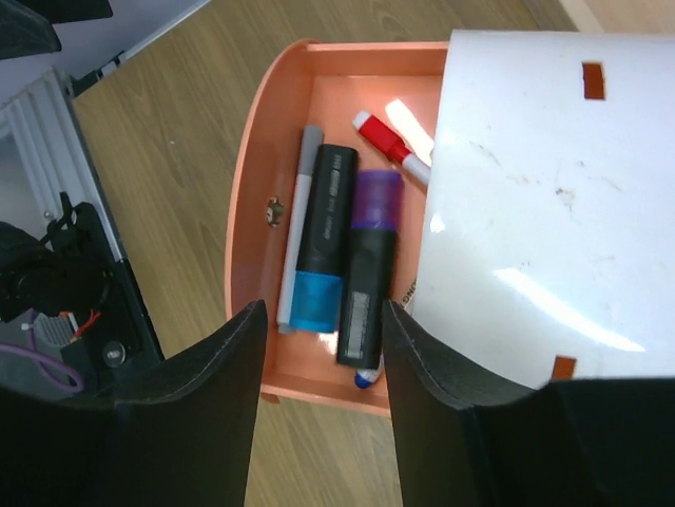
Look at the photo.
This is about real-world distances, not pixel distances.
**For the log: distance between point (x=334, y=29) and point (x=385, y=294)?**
350 millimeters

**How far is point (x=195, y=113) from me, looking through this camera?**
483 millimeters

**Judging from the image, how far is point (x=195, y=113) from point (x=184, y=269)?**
183 millimeters

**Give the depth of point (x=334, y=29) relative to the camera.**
446 millimeters

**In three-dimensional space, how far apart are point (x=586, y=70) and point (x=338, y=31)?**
348 millimeters

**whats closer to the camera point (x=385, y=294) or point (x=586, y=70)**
point (x=586, y=70)

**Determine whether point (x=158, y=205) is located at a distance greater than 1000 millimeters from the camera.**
nope

